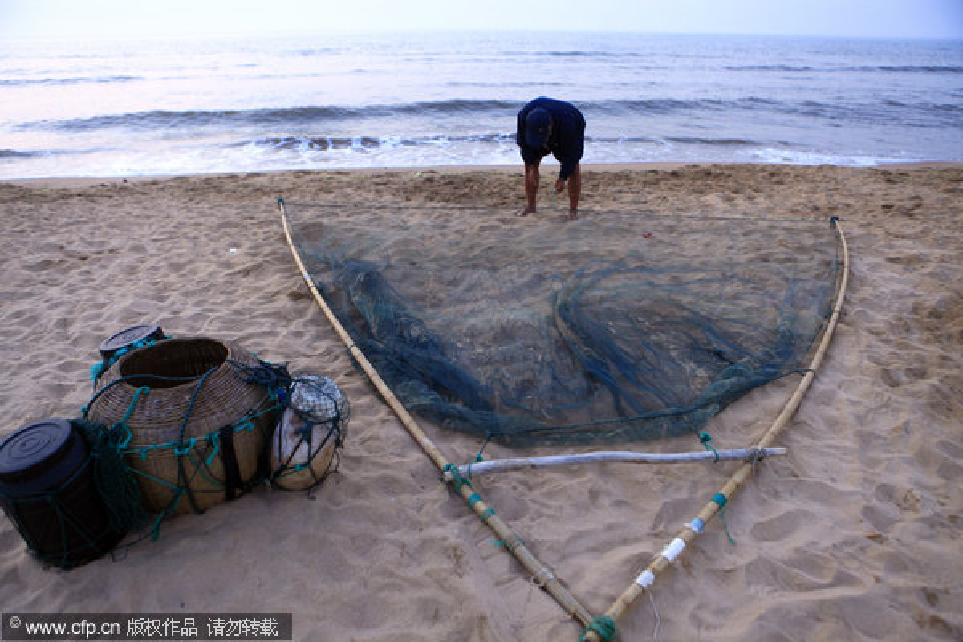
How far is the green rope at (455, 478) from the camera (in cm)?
224.8
